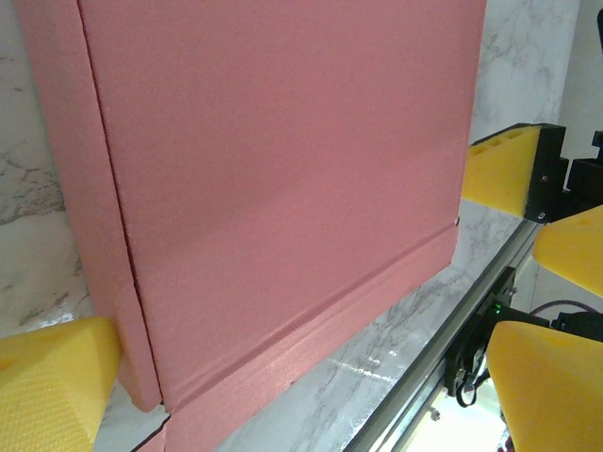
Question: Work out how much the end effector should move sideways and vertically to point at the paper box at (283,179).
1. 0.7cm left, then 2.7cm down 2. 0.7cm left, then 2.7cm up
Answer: 2. 0.7cm left, then 2.7cm up

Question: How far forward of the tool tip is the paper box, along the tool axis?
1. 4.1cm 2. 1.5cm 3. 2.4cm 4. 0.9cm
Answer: 1. 4.1cm

